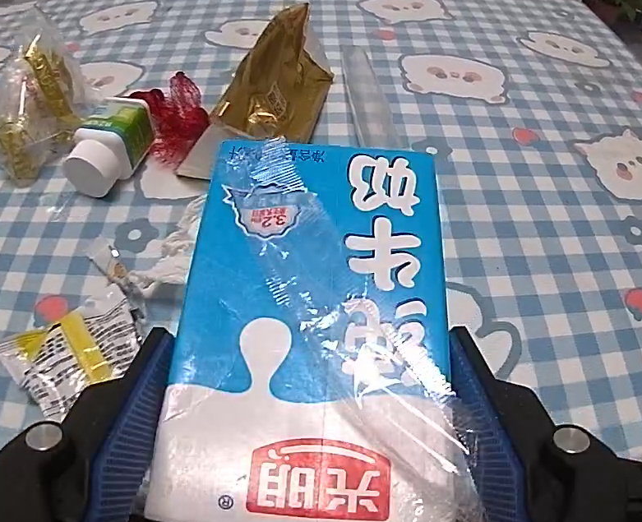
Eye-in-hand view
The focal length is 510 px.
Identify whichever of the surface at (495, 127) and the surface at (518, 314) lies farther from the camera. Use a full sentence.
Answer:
Of the pair the surface at (495, 127) and the surface at (518, 314), the one farther out is the surface at (495, 127).
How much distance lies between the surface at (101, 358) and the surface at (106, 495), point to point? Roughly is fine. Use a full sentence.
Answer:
Going straight from the surface at (101, 358) to the surface at (106, 495) covers 18 cm.
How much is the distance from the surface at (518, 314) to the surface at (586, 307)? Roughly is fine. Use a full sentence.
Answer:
The surface at (518, 314) and the surface at (586, 307) are 5 cm apart.
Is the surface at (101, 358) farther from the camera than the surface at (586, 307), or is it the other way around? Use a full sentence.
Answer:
Checking the surface at (101, 358) against the surface at (586, 307), the farther from the camera turns out to be the surface at (586, 307).
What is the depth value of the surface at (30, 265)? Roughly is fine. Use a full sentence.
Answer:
Looking through the camera, the surface at (30, 265) is about 29 cm away.
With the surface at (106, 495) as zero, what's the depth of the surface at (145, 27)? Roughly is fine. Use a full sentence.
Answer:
The additional distance from the camera to the surface at (145, 27), beyond the surface at (106, 495), is 43 cm.
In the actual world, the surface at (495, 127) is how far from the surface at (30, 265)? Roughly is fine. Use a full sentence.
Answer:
The distance of the surface at (495, 127) from the surface at (30, 265) is about 36 cm.
